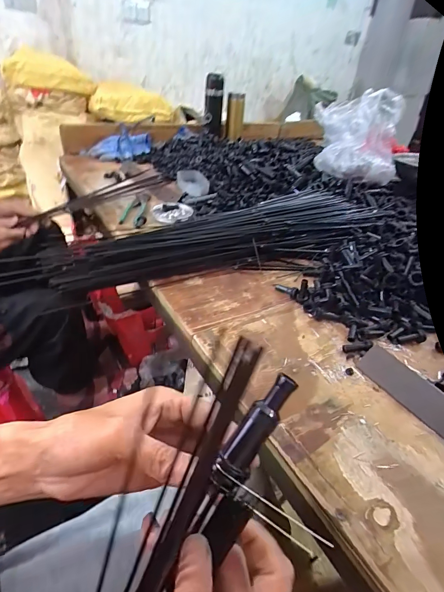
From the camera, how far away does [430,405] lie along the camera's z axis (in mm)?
381

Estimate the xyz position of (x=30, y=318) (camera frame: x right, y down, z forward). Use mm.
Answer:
(-379, 44, 683)

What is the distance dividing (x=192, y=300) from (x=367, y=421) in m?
0.284

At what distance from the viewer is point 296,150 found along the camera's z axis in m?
1.049

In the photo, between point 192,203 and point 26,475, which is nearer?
point 26,475

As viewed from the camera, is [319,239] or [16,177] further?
[16,177]

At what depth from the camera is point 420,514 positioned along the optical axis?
0.989 feet

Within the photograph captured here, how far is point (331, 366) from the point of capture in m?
0.435

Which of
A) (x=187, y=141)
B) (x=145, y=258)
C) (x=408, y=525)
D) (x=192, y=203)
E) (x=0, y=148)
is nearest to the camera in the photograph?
(x=408, y=525)

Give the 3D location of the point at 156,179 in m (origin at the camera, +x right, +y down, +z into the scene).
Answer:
(-0.161, -0.284, 0.839)

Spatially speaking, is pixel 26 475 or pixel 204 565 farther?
pixel 26 475

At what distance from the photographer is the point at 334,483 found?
0.317 meters

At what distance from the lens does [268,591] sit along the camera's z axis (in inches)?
7.38

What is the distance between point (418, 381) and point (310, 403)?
13.0 centimetres

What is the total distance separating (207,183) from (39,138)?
152.5cm

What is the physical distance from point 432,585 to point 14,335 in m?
0.730

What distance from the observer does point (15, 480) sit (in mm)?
230

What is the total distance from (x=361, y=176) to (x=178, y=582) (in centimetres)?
88.7

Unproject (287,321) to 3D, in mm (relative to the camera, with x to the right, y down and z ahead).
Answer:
(96, 37, 502)

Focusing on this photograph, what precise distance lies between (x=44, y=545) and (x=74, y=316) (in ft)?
2.687

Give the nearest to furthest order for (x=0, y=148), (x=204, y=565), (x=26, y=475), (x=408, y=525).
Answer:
1. (x=204, y=565)
2. (x=26, y=475)
3. (x=408, y=525)
4. (x=0, y=148)

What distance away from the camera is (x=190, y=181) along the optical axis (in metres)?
0.910

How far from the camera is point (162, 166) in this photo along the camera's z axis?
3.333 ft
